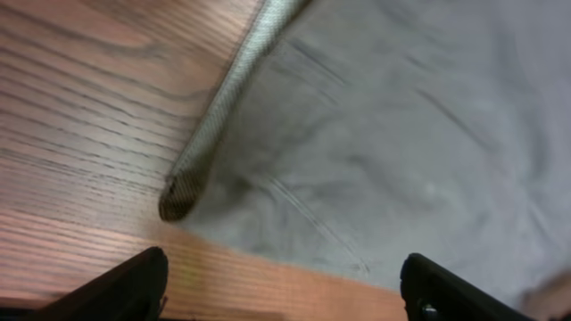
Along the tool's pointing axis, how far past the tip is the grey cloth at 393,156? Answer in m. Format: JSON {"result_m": 0.117}
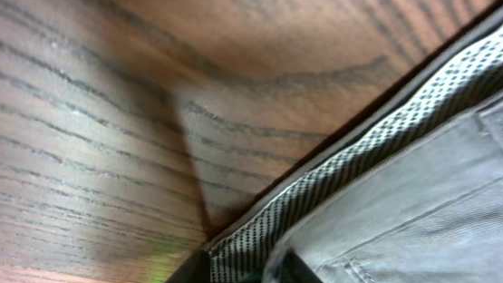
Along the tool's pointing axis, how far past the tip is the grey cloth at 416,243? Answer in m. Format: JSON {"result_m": 0.009}
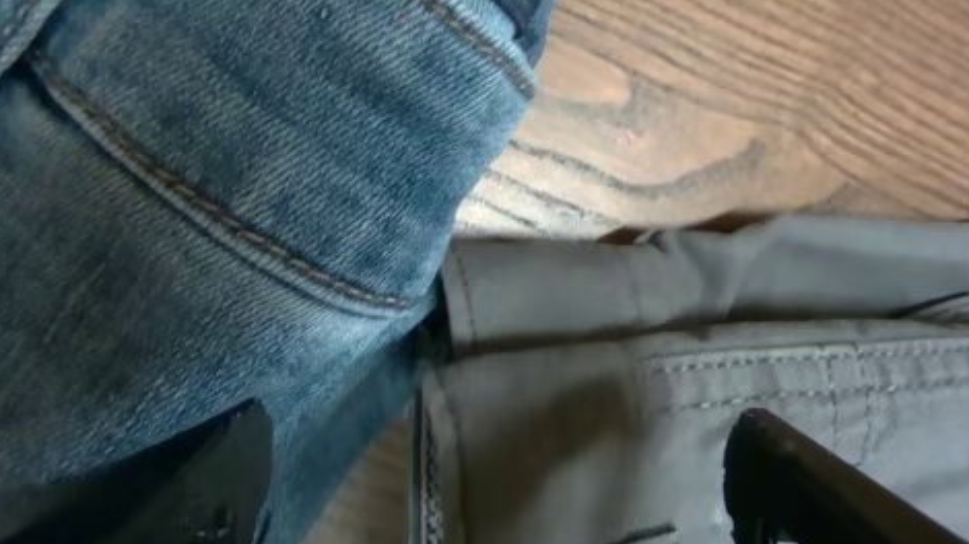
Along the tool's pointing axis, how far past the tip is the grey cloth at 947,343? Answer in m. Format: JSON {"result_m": 0.070}
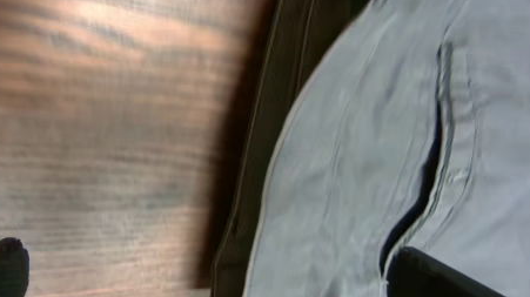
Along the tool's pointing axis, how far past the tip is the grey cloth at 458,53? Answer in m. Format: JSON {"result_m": 0.120}
